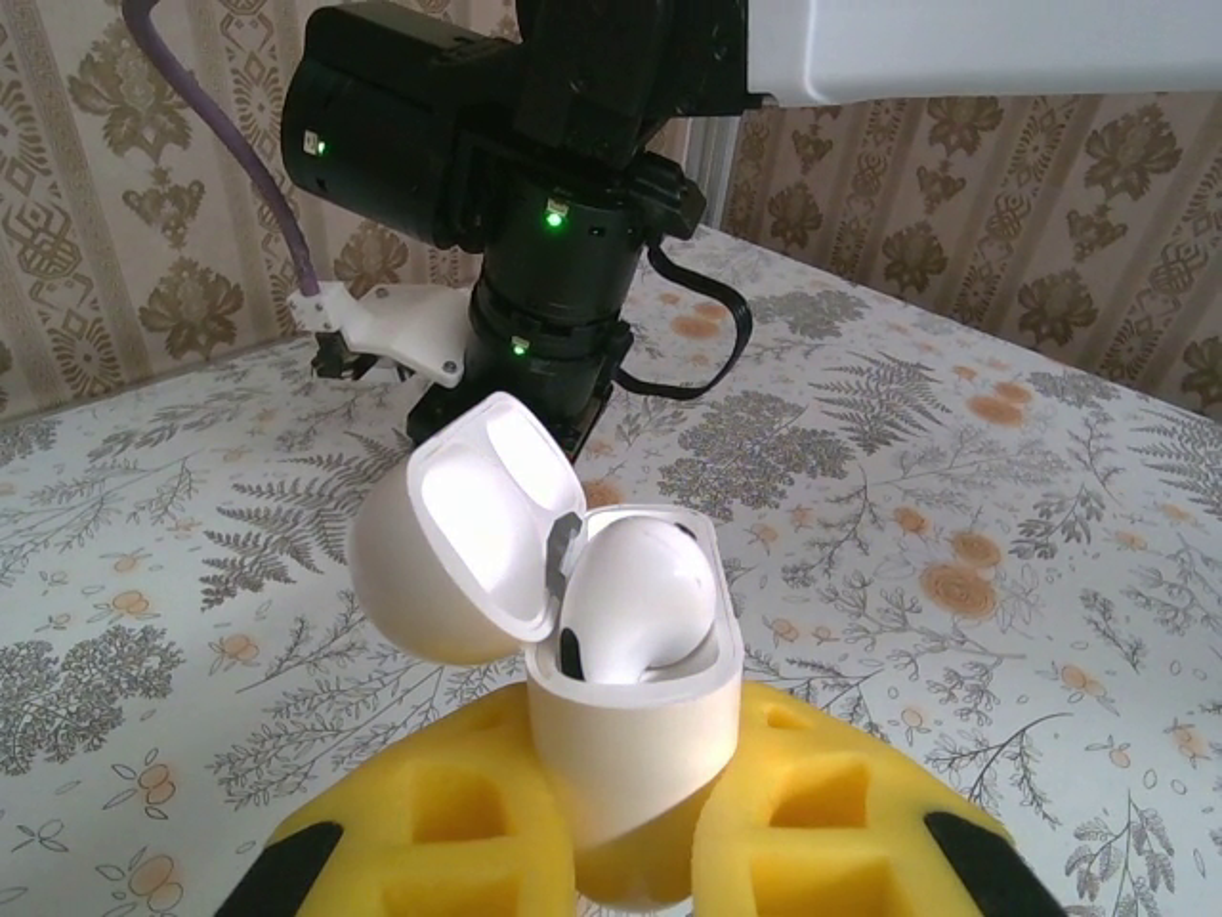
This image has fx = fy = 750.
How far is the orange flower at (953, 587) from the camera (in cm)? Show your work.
True span ≈ 3.9 cm
Edge pixels: (921, 577), (995, 602)
Span in the image = √((995 - 921)² + (602 - 577)²) = 78 px
Depth = focal length · true span / span in the image = 750 · 3.9 / 78 = 37.5 cm
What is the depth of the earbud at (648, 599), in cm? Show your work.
True span ≈ 1.4 cm
Edge pixels: (564, 599), (715, 599)
Span in the image = 715 - 564 = 151 px
Depth = focal length · true span / span in the image = 750 · 1.4 / 151 = 7.0 cm
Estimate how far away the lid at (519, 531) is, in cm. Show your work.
True span ≈ 2.1 cm
Edge pixels: (443, 430), (562, 589)
Span in the image = √((562 - 443)² + (589 - 430)²) = 199 px
Depth = focal length · true span / span in the image = 750 · 2.1 / 199 = 7.9 cm
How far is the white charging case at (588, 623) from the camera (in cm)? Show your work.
True span ≈ 4.1 cm
Edge pixels: (425, 443), (720, 769)
Span in the image = √((720 - 425)² + (769 - 443)²) = 440 px
Depth = focal length · true span / span in the image = 750 · 4.1 / 440 = 7.0 cm
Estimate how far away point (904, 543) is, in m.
0.421
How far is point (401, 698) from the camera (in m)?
0.308
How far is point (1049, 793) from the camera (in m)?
0.303
